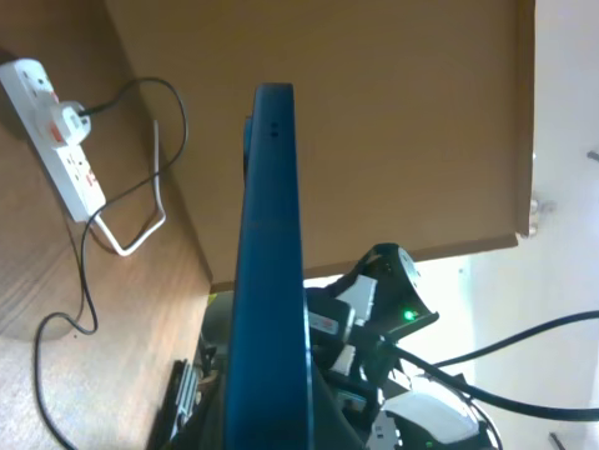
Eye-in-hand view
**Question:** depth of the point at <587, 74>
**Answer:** around 243.3 cm

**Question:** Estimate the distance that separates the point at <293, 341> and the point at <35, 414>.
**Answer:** around 45.2 cm

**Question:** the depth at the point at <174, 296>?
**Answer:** around 79.1 cm

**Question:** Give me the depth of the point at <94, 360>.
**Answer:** around 50.5 cm

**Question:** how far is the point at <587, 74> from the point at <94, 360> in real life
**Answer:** around 293.3 cm

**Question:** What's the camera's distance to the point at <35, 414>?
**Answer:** around 39.4 cm

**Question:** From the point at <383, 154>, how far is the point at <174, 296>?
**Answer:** around 53.2 cm

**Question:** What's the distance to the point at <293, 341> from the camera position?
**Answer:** around 7.2 cm

